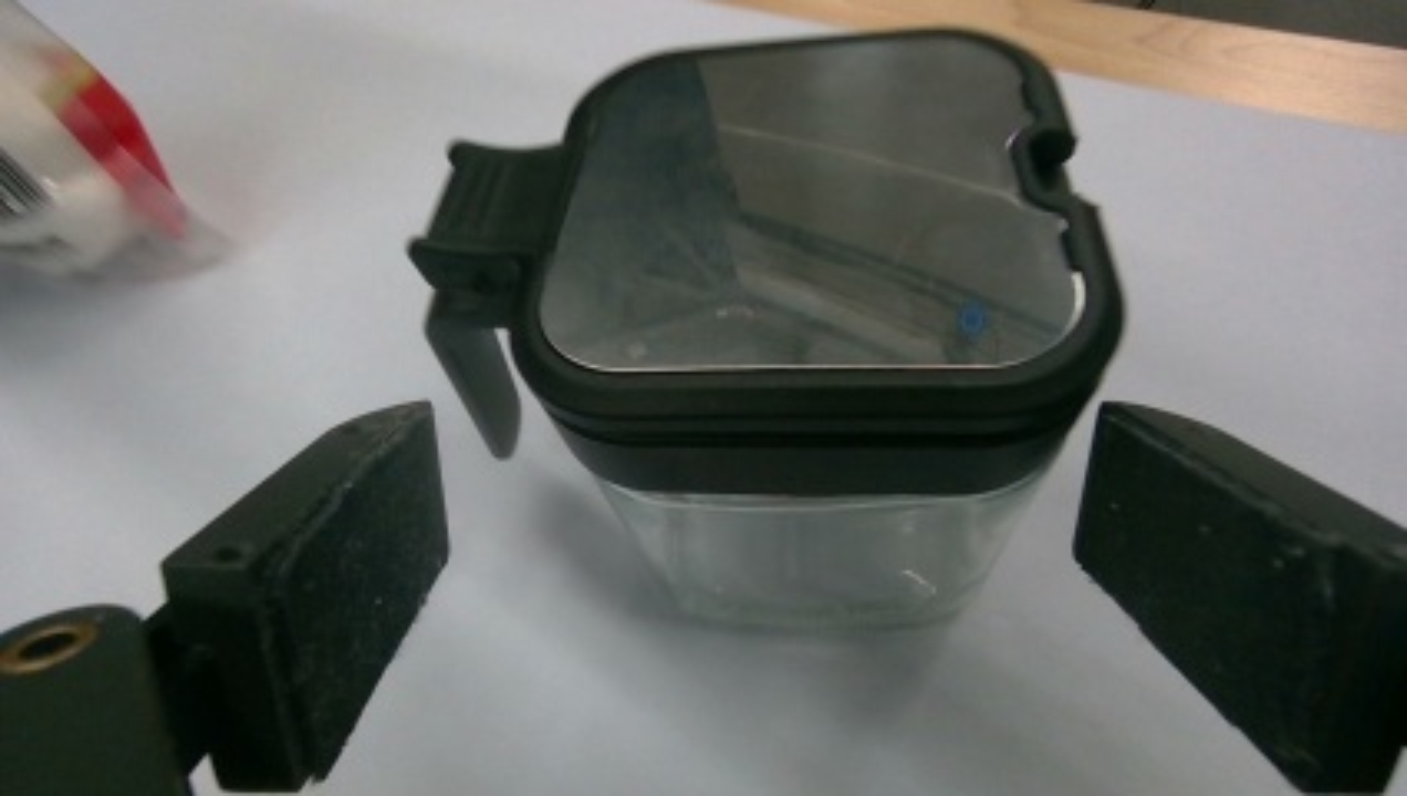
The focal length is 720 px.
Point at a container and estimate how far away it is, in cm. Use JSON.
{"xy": [788, 273], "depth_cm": 8.9}
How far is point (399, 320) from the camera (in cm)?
21.8
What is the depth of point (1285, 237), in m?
0.18
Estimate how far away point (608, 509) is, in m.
0.17
